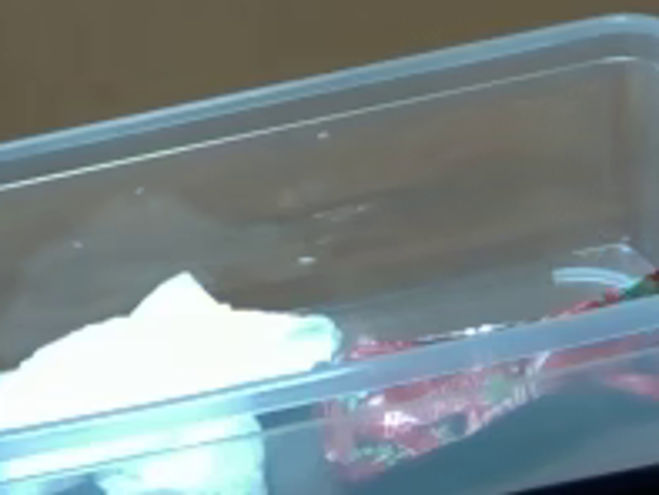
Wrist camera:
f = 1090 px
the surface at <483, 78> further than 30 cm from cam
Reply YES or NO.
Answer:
YES
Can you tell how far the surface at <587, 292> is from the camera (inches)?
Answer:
roughly 17.7 in
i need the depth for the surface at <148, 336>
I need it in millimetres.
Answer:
roughly 410 mm
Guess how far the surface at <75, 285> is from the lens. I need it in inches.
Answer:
roughly 17.5 in
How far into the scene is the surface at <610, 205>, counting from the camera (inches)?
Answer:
roughly 18.2 in
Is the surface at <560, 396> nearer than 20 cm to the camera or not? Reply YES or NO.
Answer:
NO
